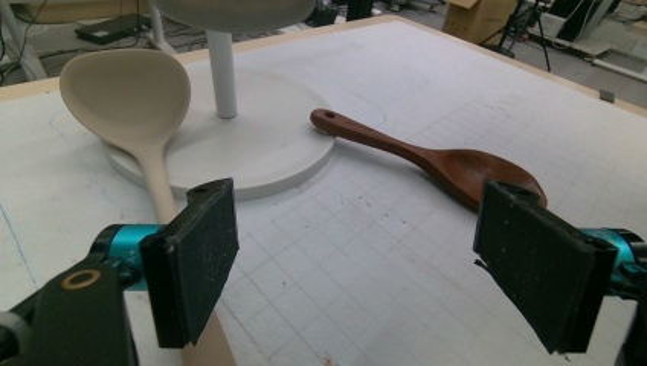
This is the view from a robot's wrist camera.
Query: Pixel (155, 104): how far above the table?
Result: Approximately 3.4 centimetres.
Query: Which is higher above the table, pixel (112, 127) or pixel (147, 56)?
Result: Pixel (147, 56).
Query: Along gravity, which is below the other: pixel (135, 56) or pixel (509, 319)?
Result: Pixel (509, 319).
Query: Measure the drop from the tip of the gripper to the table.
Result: Approximately 10.3 centimetres.
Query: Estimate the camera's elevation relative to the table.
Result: Approximately 18.3 centimetres.
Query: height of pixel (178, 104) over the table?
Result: Approximately 3.4 centimetres.
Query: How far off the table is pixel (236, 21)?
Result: Approximately 10.6 centimetres.
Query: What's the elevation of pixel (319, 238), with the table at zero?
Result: Approximately 0.0 centimetres.
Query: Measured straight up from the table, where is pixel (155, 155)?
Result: Approximately 1.7 centimetres.
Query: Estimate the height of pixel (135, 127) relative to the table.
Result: Approximately 2.3 centimetres.
